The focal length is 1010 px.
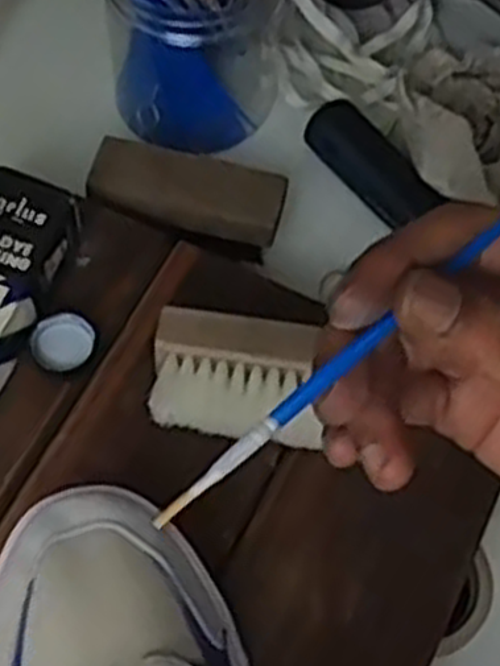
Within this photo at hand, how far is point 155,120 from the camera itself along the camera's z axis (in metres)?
0.550

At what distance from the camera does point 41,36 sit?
1.924ft

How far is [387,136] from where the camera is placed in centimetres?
56.8

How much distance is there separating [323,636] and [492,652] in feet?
0.593

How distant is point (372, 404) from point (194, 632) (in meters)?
0.114

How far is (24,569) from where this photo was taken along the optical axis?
1.156 feet

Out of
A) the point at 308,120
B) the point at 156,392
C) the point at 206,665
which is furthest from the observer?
the point at 308,120

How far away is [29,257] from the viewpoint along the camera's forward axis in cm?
43.4

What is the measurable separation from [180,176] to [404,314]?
0.820ft

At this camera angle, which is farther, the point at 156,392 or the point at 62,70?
the point at 62,70

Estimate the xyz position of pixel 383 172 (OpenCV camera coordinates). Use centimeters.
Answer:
(6.9, -8.3, 53.6)

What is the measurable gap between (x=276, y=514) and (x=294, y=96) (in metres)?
0.247

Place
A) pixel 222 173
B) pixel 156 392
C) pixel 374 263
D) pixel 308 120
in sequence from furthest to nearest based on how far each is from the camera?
1. pixel 308 120
2. pixel 222 173
3. pixel 156 392
4. pixel 374 263

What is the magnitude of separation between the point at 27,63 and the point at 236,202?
177 millimetres

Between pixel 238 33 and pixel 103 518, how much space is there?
0.936 ft

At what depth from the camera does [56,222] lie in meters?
0.441

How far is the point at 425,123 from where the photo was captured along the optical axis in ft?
1.754

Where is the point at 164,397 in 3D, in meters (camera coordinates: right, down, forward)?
(-0.036, 0.027, 0.423)

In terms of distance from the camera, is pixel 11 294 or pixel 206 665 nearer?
pixel 206 665

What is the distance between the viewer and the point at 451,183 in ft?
1.683

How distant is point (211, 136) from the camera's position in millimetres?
562

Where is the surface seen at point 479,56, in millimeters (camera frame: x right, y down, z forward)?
(128, -155, 589)

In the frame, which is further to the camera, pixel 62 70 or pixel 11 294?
pixel 62 70
